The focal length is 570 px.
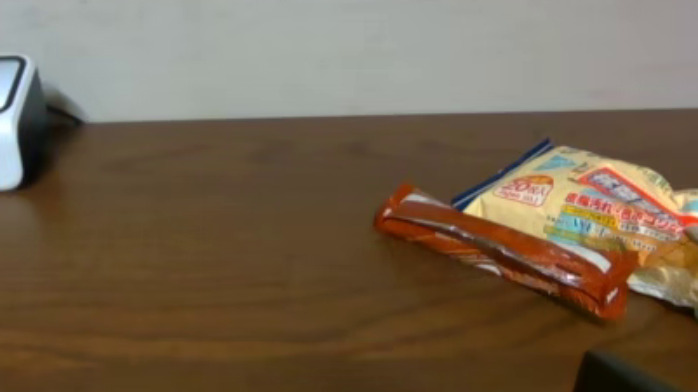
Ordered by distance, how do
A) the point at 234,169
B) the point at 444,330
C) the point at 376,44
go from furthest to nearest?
the point at 376,44
the point at 234,169
the point at 444,330

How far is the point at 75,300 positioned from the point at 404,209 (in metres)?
0.231

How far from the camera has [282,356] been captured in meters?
0.310

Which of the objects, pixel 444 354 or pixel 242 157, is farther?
pixel 242 157

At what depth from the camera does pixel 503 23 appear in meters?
0.588

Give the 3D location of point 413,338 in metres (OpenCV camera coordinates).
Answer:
(0.035, 0.081, 0.327)

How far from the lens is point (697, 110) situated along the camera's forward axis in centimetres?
64.2

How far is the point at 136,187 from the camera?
0.453 m

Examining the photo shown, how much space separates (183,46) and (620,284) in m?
0.428

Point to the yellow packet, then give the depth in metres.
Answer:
[589, 197], 0.394 metres

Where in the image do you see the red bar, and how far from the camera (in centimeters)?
[503,255], 37.5 centimeters

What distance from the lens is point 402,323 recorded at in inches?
13.29

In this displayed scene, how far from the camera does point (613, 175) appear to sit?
40.6 centimetres

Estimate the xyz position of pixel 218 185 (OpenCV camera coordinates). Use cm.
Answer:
(-10.9, -0.9, 46.2)

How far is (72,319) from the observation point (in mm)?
322

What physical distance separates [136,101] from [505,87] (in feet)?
1.273

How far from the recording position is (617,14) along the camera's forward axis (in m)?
0.603

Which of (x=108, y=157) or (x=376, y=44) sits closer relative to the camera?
(x=108, y=157)

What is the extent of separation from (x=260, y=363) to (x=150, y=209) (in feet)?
0.594
